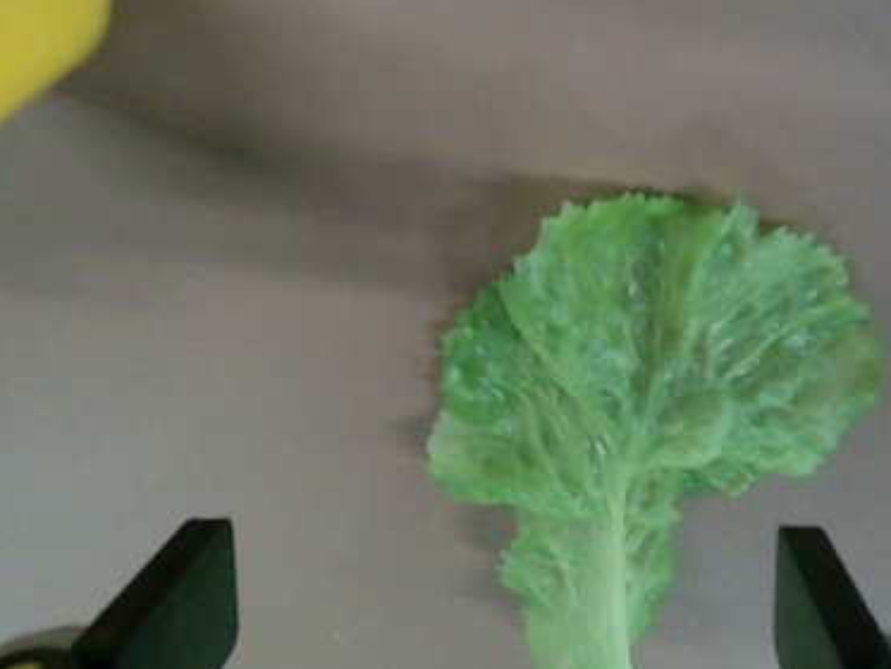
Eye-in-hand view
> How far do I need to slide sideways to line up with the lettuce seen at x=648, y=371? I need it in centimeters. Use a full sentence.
The TCP must translate sideways to align with the lettuce seen at x=648, y=371, by 3.1 centimeters right.
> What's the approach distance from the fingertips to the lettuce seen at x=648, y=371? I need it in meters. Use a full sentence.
Along the gripper's pointing direction, the lettuce seen at x=648, y=371 lies ahead of the fingertips by 0.076 meters.
